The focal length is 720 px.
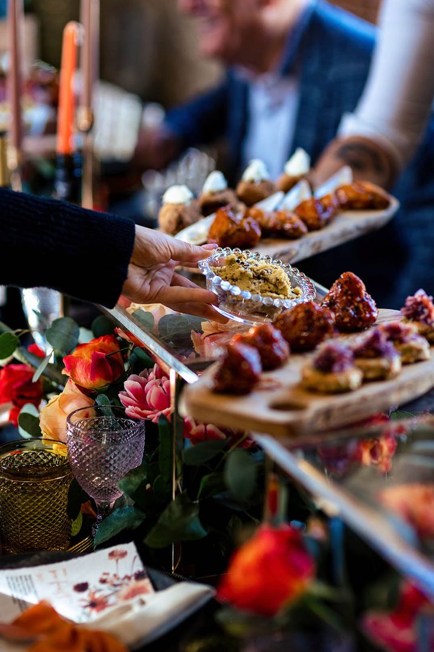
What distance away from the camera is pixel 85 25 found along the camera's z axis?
1442mm

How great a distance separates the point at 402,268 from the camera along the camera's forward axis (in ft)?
8.45

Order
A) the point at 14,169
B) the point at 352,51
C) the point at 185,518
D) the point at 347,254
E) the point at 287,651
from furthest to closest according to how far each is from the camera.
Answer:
the point at 352,51
the point at 347,254
the point at 14,169
the point at 185,518
the point at 287,651

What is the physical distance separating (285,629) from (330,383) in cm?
21

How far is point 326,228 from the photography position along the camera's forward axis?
1.28 m

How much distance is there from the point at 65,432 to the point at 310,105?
232cm

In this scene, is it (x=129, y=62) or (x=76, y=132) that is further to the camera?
(x=129, y=62)

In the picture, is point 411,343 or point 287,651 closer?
point 287,651

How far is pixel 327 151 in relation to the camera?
2.11 m

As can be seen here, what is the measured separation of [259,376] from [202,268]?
0.33 m

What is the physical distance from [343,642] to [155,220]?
1.57 meters

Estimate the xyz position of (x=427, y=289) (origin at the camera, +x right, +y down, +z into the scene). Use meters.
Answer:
(0.70, -0.12, 2.39)

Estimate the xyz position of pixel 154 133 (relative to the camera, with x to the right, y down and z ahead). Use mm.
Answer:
(-307, -951, 3561)

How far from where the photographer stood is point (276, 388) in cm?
63

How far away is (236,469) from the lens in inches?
24.8

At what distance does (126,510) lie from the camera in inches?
32.8

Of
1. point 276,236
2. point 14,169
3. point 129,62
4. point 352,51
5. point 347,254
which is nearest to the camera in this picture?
point 276,236

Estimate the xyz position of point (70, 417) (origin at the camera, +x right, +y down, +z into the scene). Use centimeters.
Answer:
(-18, 11, 88)

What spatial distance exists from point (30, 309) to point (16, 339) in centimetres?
14

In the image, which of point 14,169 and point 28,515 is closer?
point 28,515

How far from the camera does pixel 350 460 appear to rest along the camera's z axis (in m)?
0.52

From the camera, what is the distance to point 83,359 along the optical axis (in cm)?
91

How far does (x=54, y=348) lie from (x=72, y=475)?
209 millimetres
